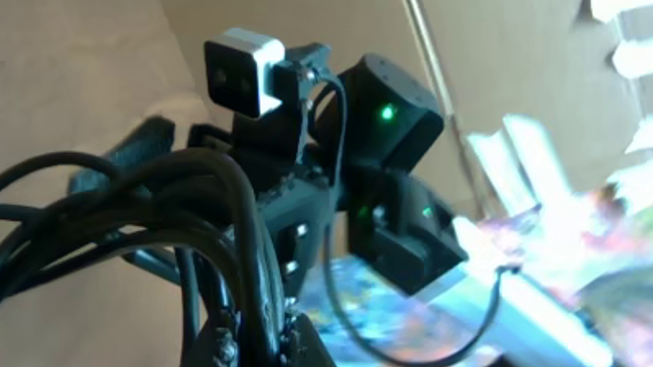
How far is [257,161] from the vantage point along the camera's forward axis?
1.006ft

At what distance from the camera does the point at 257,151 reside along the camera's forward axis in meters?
0.321

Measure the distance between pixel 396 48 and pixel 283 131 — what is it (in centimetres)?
72.2

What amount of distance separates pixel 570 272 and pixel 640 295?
0.466 feet

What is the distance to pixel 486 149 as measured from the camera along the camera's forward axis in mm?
1044

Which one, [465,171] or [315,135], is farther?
[465,171]

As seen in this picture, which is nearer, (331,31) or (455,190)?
(331,31)

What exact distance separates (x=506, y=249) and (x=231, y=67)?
94.8 centimetres

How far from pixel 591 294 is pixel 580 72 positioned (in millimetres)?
455

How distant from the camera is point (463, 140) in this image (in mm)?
1040

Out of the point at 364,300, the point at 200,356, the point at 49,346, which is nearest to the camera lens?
the point at 200,356

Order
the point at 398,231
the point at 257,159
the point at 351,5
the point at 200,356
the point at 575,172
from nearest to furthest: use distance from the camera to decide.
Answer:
the point at 200,356, the point at 257,159, the point at 398,231, the point at 351,5, the point at 575,172

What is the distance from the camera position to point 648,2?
0.923 m

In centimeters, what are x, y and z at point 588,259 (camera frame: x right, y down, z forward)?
(51.2, 14.8, 111.9)

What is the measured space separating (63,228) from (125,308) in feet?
1.677

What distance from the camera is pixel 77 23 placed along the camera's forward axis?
678 millimetres

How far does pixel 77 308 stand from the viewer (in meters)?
0.537

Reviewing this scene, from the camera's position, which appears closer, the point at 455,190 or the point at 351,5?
the point at 351,5

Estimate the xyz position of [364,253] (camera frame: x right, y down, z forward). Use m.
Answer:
(0.026, 0.049, 0.390)

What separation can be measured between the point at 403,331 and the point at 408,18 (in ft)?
2.103

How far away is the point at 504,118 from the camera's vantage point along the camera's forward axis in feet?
3.346

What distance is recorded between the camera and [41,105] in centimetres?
56.4

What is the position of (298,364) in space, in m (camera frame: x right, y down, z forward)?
(-0.004, 0.025, 0.075)
